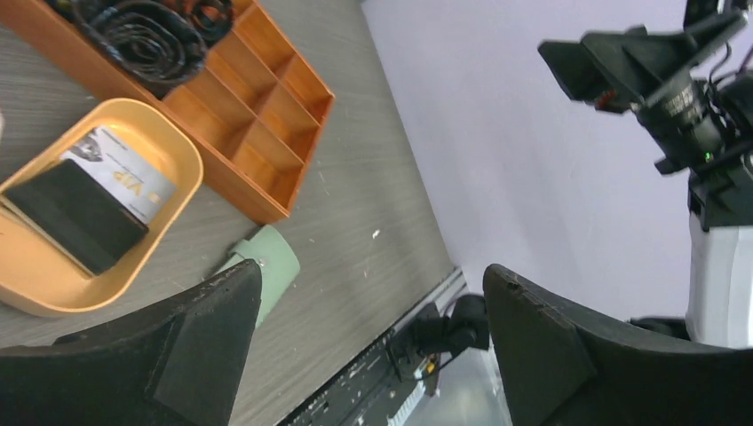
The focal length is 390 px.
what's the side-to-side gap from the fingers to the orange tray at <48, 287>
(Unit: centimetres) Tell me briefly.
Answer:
Roughly 23.7 centimeters left for the orange tray at <48, 287>.
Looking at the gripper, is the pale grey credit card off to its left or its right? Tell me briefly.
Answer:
My answer: left.
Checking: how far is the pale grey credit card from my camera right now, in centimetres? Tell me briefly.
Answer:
It's 35.3 centimeters away.
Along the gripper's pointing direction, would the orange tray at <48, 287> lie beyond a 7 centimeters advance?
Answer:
nope
